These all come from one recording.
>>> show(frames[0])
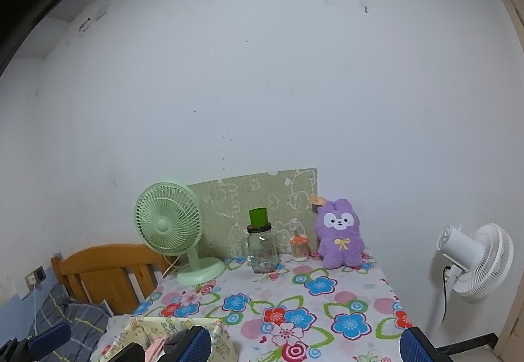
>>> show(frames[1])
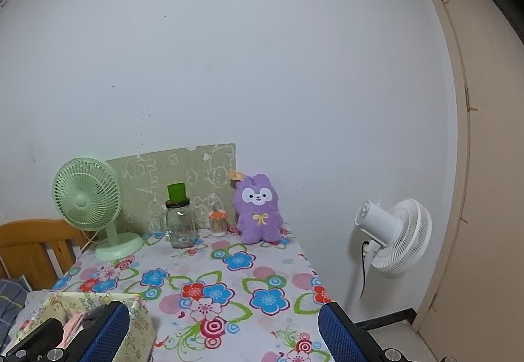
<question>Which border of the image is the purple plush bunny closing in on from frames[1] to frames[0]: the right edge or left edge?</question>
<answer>right edge</answer>
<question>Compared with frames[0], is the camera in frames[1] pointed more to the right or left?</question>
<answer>right</answer>
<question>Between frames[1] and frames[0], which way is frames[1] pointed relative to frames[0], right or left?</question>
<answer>right</answer>
